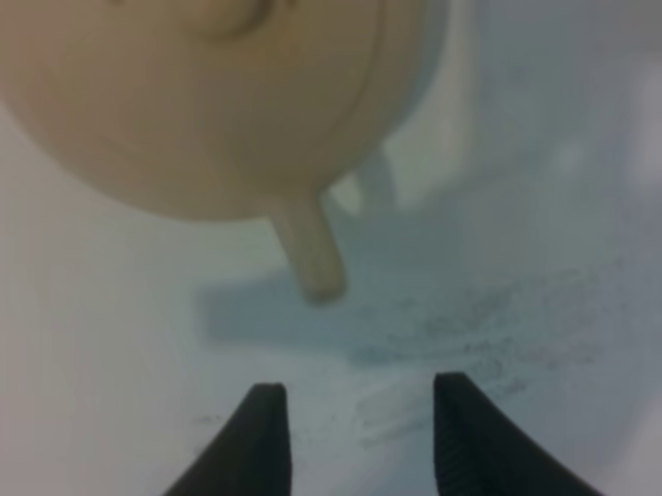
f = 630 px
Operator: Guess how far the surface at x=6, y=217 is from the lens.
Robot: Approx. 180 mm.
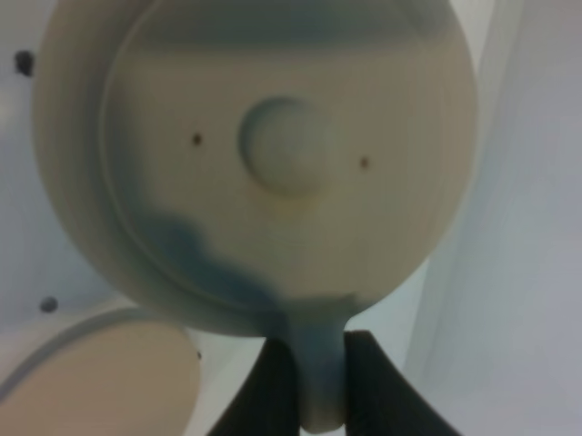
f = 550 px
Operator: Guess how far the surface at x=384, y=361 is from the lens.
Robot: Approx. 102 mm.
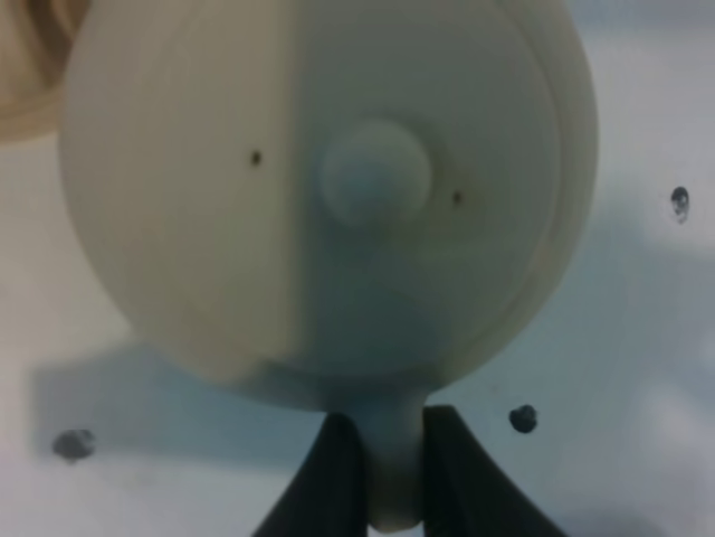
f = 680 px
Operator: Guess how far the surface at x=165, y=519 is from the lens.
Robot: Approx. 160 mm.
